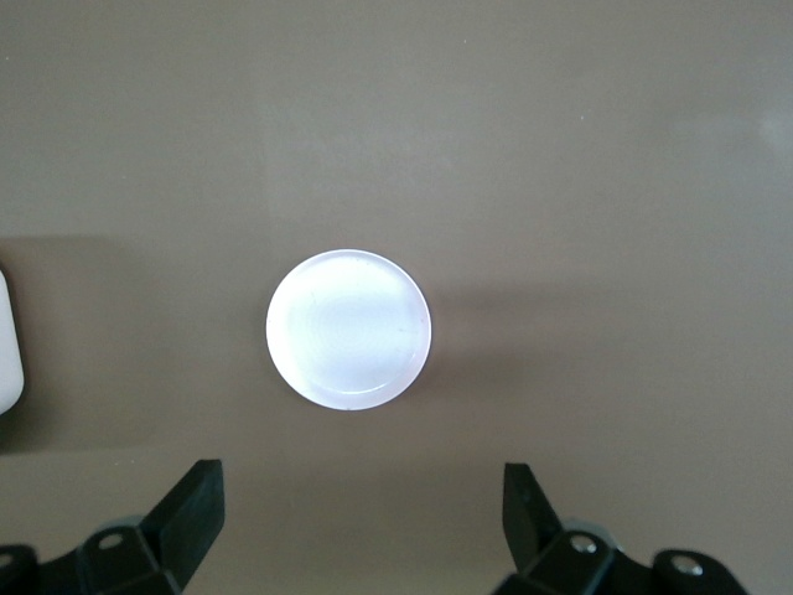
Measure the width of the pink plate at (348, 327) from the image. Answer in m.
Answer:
0.187 m
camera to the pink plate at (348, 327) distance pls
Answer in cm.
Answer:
55.3 cm
